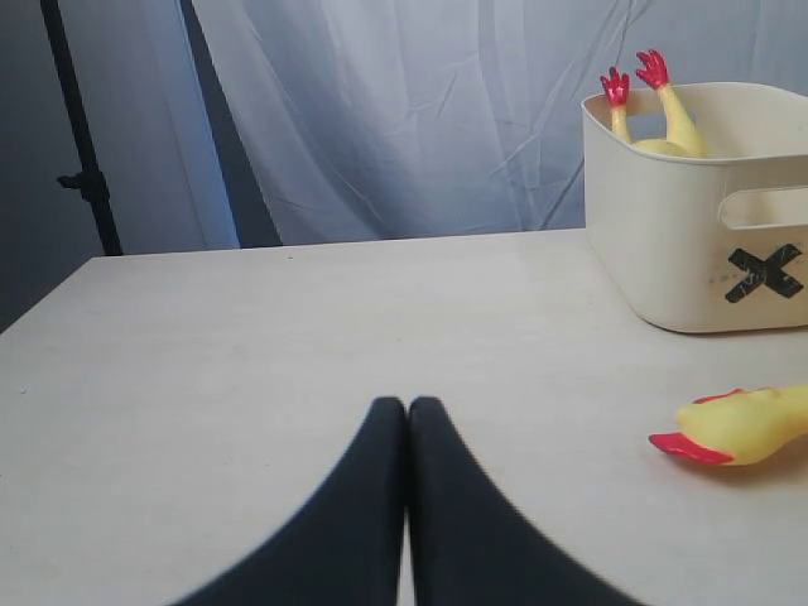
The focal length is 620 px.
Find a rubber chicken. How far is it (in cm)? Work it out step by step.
Position in the image: (736, 428)
Edges: (727, 395), (731, 465)
Size in pixels = √((731 - 727)² + (465 - 395)²) = 70 px
True size ≈ 4.2 cm
Depth = focal length · true size / size in pixels = 620 · 4.2 / 70 = 37.2 cm
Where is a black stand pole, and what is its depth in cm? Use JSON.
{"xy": [91, 182], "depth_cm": 80.8}
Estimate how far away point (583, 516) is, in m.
0.356
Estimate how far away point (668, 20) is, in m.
0.724
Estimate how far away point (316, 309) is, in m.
0.596
